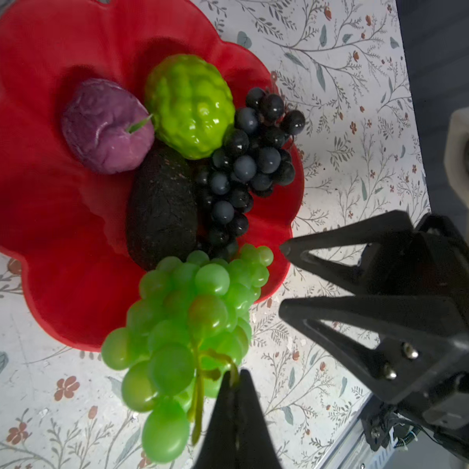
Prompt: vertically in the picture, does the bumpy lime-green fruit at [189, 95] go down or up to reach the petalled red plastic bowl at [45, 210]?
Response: Down

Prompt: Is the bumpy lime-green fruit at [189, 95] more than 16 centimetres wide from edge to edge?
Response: No

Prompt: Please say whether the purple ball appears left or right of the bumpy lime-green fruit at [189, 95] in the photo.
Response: Left

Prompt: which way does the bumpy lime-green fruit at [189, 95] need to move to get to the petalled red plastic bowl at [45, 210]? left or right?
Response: Left

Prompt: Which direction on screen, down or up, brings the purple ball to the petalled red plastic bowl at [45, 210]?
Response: Down

